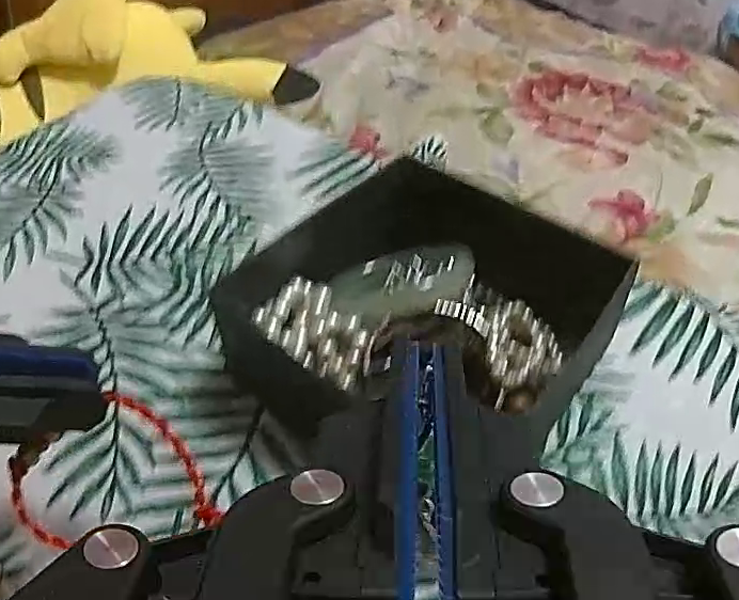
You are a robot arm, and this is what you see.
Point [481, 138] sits 96.7 cm from the camera.
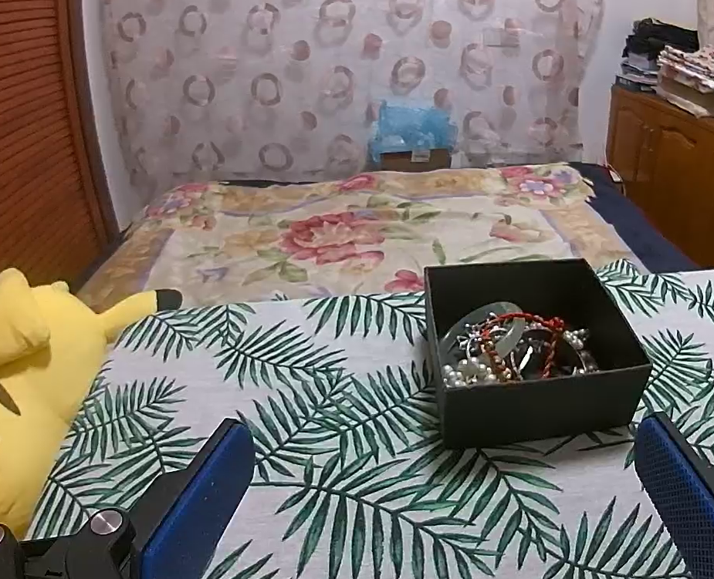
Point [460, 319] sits 36.2 cm from the camera.
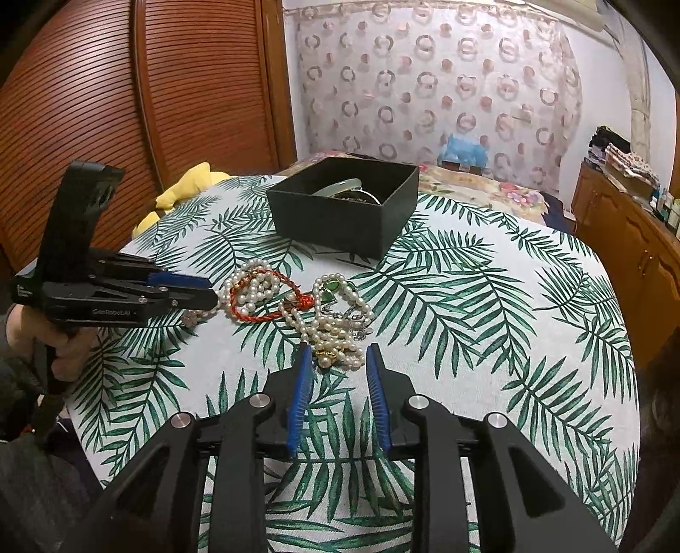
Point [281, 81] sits 170.7 cm from the camera.
